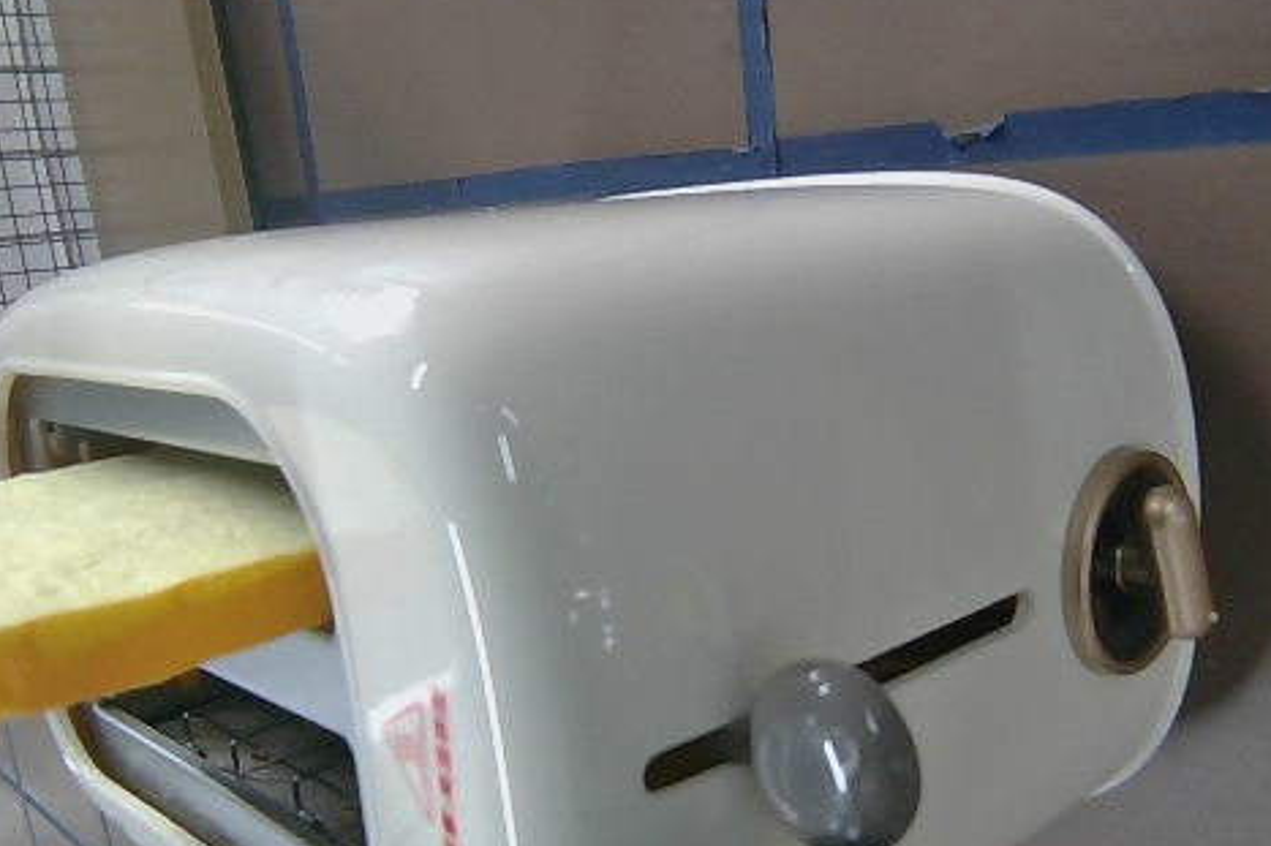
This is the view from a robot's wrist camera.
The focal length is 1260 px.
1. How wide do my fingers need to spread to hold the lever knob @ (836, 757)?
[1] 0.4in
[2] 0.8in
2
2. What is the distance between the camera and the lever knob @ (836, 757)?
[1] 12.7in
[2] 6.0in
2
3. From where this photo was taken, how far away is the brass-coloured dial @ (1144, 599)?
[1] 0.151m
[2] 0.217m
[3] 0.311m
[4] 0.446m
2
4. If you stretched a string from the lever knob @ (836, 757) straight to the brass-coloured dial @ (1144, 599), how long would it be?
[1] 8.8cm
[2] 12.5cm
1
